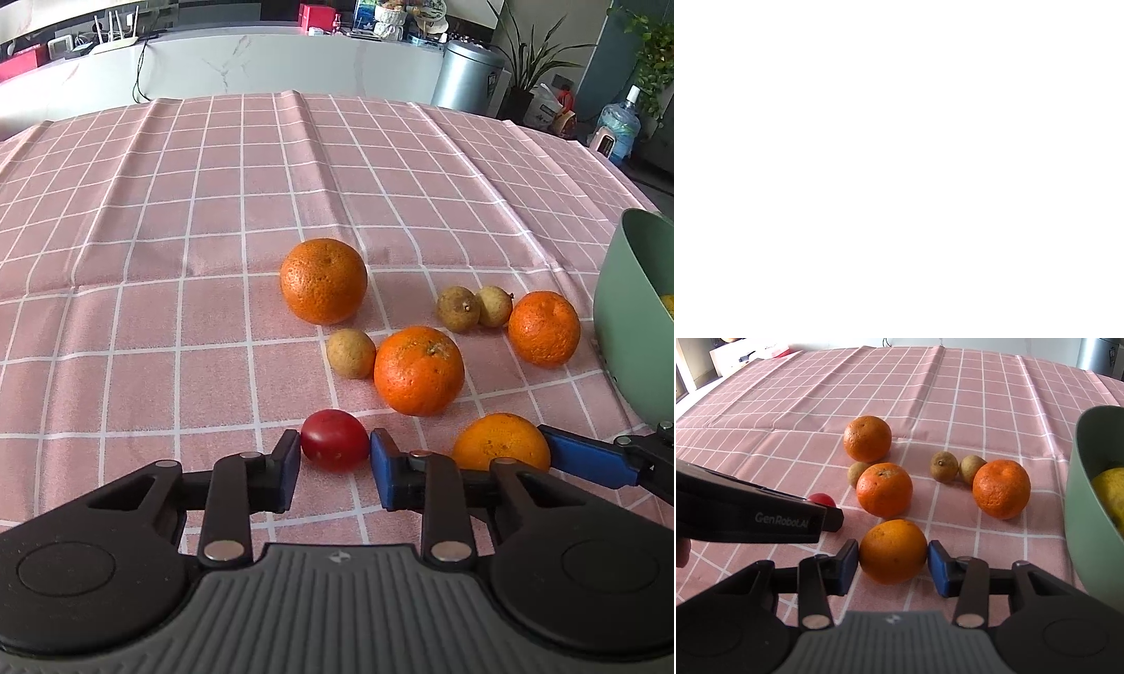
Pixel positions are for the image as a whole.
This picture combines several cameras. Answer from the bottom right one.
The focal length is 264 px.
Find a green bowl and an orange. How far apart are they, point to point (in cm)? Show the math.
Green bowl: at (1084, 493), depth ≈ 11.3 cm
Orange: at (893, 550), depth ≈ 13.4 cm
Gap in the image plane ≈ 10.5 cm
Depth gap = 13.4 − 11.3 = 2.1 cm
Total distance = √(gap in the image plane² + depth gap²) = √(10.5² + 2.1²) = 10.7 cm
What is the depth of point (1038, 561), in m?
0.163
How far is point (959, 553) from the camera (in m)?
0.178
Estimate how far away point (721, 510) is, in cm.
7.0
